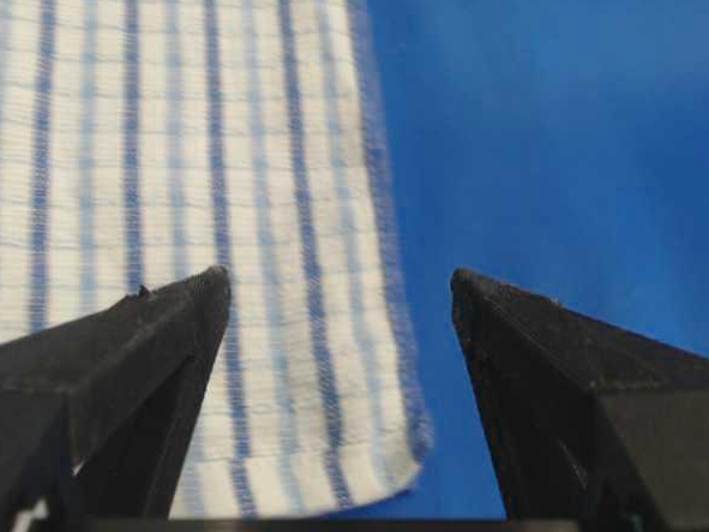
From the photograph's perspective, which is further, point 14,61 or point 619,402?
point 14,61

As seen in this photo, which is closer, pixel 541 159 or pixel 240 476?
pixel 240 476

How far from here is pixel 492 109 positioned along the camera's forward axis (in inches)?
11.38

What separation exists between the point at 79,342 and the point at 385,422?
0.452 feet

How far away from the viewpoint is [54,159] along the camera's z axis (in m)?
0.238

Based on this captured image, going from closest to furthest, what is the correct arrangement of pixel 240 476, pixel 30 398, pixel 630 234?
pixel 30 398, pixel 240 476, pixel 630 234

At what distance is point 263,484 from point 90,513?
10.2cm

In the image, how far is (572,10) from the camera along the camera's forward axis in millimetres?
319

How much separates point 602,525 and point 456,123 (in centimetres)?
20.9

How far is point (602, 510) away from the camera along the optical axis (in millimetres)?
93

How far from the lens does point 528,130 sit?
289mm

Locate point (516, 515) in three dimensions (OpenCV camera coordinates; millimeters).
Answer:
(27, 42, 128)

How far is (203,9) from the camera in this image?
268mm

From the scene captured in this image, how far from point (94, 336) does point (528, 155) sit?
8.16 inches

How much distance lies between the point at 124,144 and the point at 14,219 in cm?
4.2

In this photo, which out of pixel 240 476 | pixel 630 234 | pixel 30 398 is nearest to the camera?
pixel 30 398

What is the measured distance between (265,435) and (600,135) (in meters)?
0.174

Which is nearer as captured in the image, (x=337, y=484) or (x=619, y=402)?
(x=619, y=402)

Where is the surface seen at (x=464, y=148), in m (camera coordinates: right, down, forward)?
(0.041, -0.043, 0.280)

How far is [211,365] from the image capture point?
0.156 m

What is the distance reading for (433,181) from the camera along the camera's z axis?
10.70 inches

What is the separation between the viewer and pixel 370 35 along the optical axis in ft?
0.948

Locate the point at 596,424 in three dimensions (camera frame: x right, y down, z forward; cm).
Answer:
(3.0, 1.9, 9.3)
